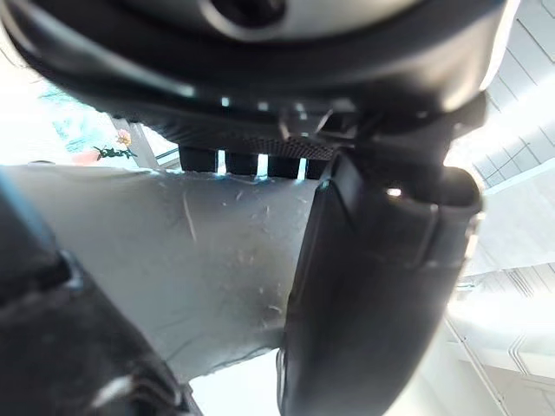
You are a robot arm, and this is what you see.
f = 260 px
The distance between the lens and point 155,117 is 61 mm.
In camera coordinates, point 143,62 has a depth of 48 mm.
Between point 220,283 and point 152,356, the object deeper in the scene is point 220,283.
